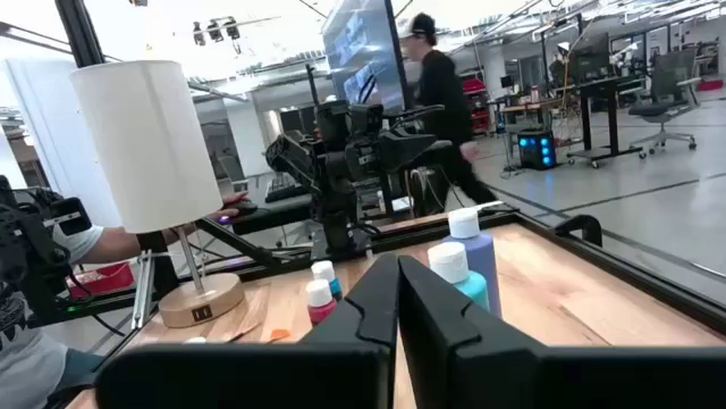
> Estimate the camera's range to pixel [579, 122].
5.01 metres
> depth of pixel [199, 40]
4.48 metres
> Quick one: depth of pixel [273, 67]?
4.69 metres
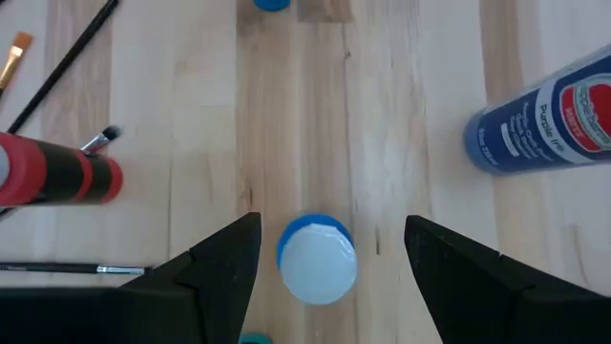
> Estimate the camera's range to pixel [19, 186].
0.13 metres
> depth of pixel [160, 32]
0.22 metres
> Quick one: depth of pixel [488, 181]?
0.21 metres
